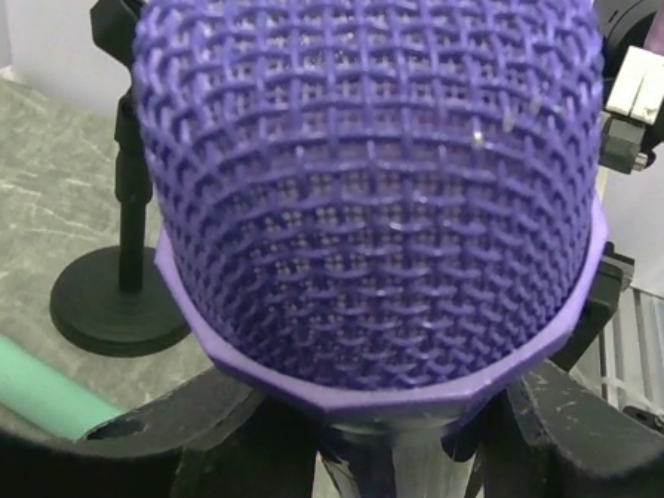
Would the spot at pixel (x=0, y=409) be farther from the viewpoint than the spot at pixel (x=62, y=271)? No.
How much deeper does the spot at pixel (x=9, y=211) sit in the image than the spot at pixel (x=541, y=301)? About 525 millimetres.
depth of the spot at pixel (x=535, y=317) About 67 millimetres.
Estimate the real-world distance between the spot at pixel (x=535, y=317) and the spot at pixel (x=0, y=409). About 460 millimetres.
Estimate how far from the lens the spot at pixel (x=68, y=390) is. About 436 millimetres.
Where along the depth axis is the spot at pixel (x=246, y=175), counting from the camera? About 57 millimetres.
How much distance lies between the spot at pixel (x=541, y=301) and the spot at pixel (x=68, y=390), point to point? About 424 millimetres.
